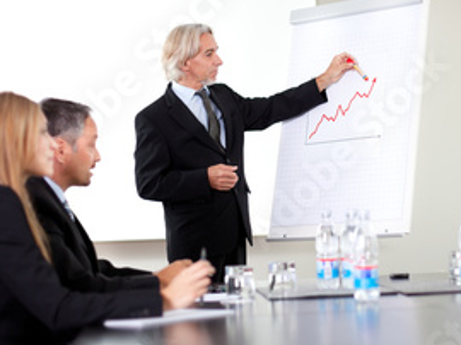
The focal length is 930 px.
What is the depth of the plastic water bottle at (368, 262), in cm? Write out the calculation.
Edge pixels: (363, 212), (367, 301)
Real span: about 25.1 cm
Span in pixels = sqrt((367 - 363)^2 + (301 - 212)^2) = 89 px
Depth = focal length * real span / span in pixels = 930 * 25.1 / 89 = 262.3 cm
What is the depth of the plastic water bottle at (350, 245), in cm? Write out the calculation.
Edge pixels: (351, 210), (344, 286)
Real span: about 23.3 cm
Span in pixels = sqrt((351 - 344)^2 + (286 - 210)^2) = 76 px
Depth = focal length * real span / span in pixels = 930 * 23.3 / 76 = 285.1 cm
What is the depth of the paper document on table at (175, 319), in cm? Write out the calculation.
Edge pixels: (104, 327), (232, 309)
Real span: about 32.4 cm
Span in pixels = sqrt((232 - 104)^2 + (327 - 309)^2) = 129 px
Depth = focal length * real span / span in pixels = 930 * 32.4 / 129 = 233.6 cm
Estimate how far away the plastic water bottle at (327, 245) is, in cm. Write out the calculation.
Edge pixels: (327, 211), (329, 287)
Real span: about 24.5 cm
Span in pixels = sqrt((329 - 327)^2 + (287 - 211)^2) = 76 px
Depth = focal length * real span / span in pixels = 930 * 24.5 / 76 = 299.8 cm
